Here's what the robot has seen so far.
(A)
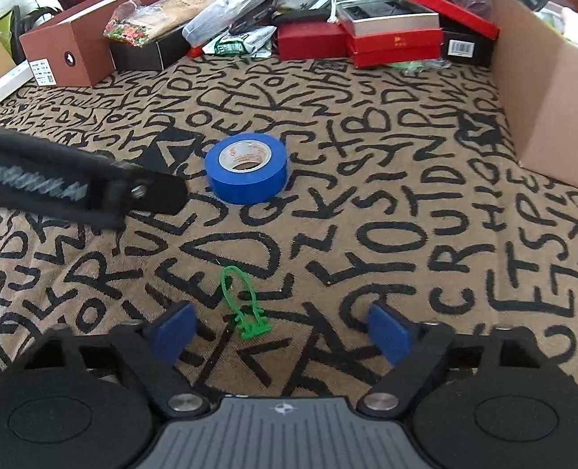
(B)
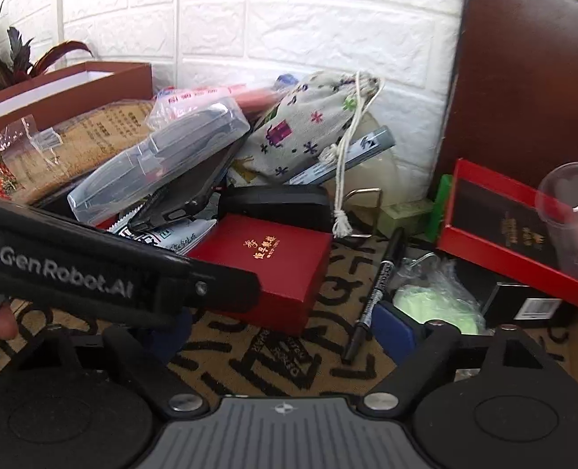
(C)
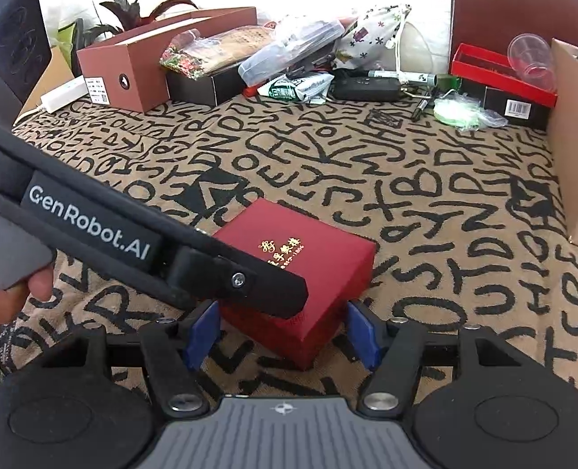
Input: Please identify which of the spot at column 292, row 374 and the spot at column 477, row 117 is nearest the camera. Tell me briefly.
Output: Pretty sure it's the spot at column 292, row 374.
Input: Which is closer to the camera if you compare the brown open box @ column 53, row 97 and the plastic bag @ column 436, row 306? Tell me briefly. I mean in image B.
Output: It looks like the plastic bag is nearer.
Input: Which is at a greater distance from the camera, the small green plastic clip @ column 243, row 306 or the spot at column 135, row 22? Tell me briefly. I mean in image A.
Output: The more distant is the spot at column 135, row 22.
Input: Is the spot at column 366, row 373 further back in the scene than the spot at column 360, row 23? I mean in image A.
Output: No
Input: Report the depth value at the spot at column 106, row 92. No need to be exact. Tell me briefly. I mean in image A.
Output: Roughly 14 inches.
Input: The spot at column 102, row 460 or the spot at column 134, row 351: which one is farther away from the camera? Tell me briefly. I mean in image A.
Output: Probably the spot at column 134, row 351.
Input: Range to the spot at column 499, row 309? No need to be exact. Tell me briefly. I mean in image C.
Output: Somewhere near 6 inches.
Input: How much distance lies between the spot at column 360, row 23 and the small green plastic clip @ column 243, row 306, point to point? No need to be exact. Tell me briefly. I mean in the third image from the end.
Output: That's roughly 12 inches.
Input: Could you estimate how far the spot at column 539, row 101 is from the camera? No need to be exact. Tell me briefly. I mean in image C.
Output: Approximately 11 inches.
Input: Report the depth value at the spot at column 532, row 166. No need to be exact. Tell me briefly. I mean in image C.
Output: I'd estimate 10 inches.
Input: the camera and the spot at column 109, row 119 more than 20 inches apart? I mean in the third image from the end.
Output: No
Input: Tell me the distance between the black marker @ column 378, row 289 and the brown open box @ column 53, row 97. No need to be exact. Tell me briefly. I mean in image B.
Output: That's roughly 14 inches.
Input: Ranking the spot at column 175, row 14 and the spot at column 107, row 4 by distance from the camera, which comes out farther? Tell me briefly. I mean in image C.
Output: The spot at column 175, row 14.
